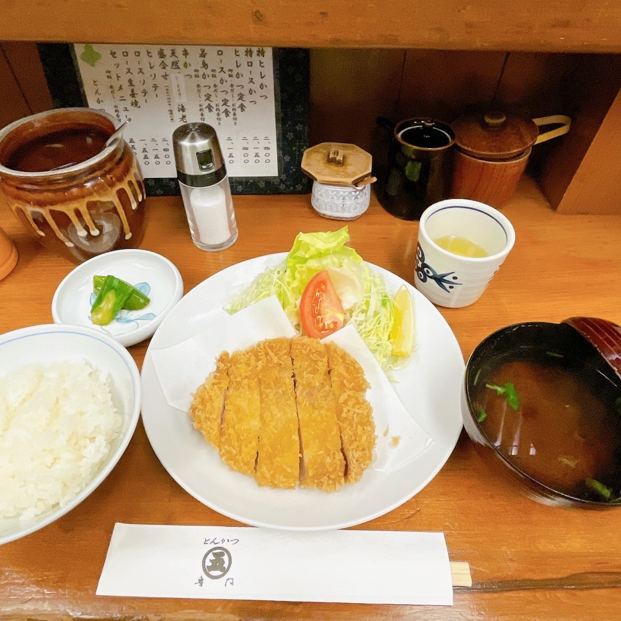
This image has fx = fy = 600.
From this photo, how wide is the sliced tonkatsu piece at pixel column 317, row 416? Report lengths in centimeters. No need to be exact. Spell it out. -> three centimetres
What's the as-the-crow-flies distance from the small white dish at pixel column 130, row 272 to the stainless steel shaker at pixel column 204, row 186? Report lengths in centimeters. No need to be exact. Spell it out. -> eleven centimetres
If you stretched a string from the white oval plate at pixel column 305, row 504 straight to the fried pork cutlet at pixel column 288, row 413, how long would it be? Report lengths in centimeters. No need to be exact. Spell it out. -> seven centimetres
